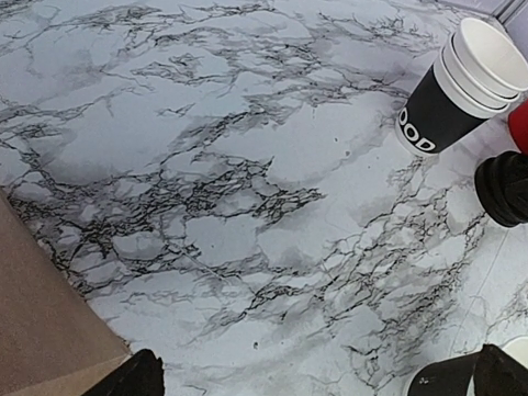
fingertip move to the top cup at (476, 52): 5.7 inches to the right, 2.7 inches up, 10.2 inches forward
